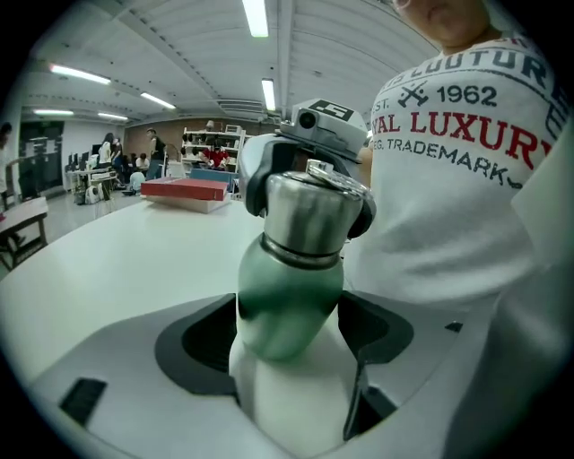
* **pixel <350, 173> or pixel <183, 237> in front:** Pixel <350, 173>
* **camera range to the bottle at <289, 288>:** 5.6 cm
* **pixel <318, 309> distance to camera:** 6.2 cm
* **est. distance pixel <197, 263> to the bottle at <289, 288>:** 18.1 cm
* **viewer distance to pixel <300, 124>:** 11.5 cm
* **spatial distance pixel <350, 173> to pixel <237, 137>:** 448.3 cm
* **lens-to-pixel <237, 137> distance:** 339.4 cm
